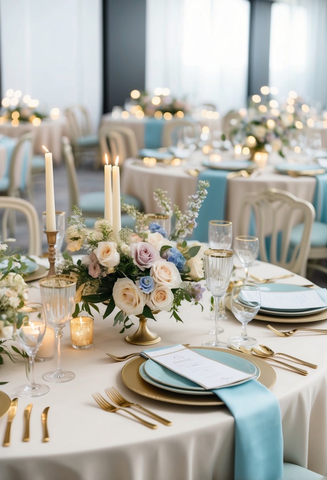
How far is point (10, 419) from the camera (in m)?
1.086
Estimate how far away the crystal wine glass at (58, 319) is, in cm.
114.9
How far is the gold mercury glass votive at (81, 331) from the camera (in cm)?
143.9
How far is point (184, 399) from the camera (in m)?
1.207
